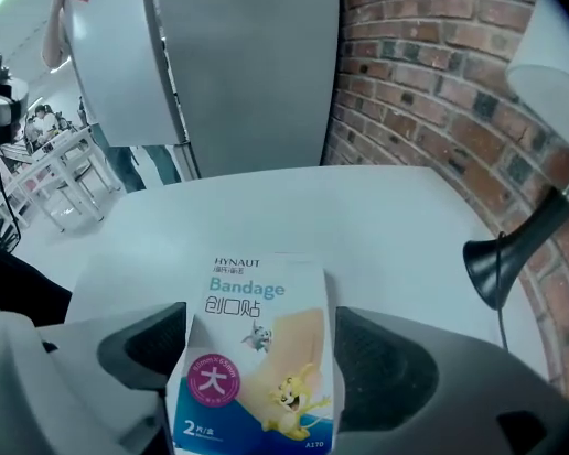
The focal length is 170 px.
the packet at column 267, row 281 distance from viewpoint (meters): 0.11
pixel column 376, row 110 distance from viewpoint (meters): 0.40
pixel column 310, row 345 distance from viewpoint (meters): 0.09
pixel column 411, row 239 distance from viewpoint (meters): 0.17
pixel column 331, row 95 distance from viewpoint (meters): 0.47
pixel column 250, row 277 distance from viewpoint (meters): 0.11
